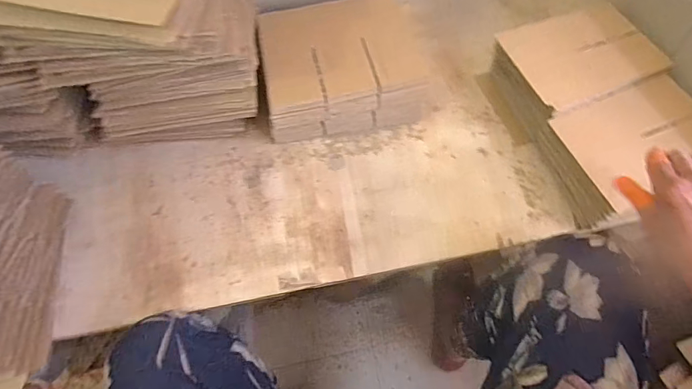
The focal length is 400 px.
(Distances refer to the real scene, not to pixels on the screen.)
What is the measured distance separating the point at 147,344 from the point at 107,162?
0.307m

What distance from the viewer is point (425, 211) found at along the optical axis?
55.3 centimetres

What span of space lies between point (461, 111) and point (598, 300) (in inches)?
13.79

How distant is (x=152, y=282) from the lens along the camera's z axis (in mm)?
545

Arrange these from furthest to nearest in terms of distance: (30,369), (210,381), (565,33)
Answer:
(565,33), (30,369), (210,381)

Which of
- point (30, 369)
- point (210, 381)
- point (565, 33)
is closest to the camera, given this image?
point (210, 381)

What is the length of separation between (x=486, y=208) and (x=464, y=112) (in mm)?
168

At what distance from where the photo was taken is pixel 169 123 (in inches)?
22.68

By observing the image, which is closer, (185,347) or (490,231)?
(185,347)

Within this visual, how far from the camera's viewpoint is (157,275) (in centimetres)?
54.9

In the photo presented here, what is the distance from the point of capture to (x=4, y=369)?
47.3 centimetres

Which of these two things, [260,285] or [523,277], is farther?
[260,285]

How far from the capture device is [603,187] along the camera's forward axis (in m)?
0.470

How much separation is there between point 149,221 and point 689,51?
77.4 cm

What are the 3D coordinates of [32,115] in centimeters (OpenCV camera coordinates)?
(-39.1, -10.0, 53.9)

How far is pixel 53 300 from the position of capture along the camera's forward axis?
1.756 ft

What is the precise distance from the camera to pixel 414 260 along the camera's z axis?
1.706 feet

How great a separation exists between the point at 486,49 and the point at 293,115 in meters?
0.352

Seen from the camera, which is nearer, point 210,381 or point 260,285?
point 210,381

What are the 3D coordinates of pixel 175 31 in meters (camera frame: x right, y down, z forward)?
(-0.173, -0.167, 0.423)

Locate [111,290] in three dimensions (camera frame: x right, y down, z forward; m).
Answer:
(-0.296, 0.122, 0.546)

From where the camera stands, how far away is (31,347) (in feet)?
1.641
